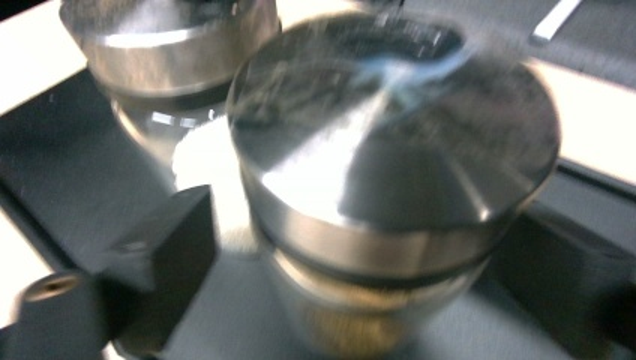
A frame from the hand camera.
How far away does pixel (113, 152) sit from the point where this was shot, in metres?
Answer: 0.226 metres
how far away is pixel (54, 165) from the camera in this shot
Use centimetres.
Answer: 22.2 centimetres
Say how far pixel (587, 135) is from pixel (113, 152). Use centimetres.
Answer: 32.7 centimetres
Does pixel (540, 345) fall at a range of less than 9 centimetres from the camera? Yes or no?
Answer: No
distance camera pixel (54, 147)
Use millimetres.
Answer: 232 millimetres
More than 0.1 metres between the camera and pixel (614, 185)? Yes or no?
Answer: Yes
